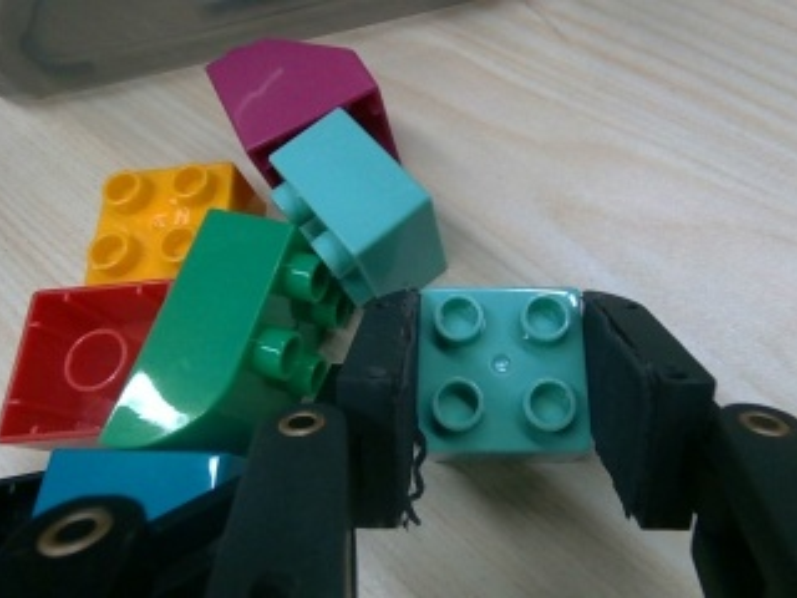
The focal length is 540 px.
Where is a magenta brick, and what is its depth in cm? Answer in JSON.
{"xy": [282, 80], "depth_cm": 11.9}
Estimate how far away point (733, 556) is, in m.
0.06
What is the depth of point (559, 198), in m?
0.14
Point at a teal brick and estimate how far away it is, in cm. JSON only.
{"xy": [352, 198], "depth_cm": 10.5}
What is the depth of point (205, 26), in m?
0.15
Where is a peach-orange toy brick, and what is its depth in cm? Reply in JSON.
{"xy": [158, 203], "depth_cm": 12.5}
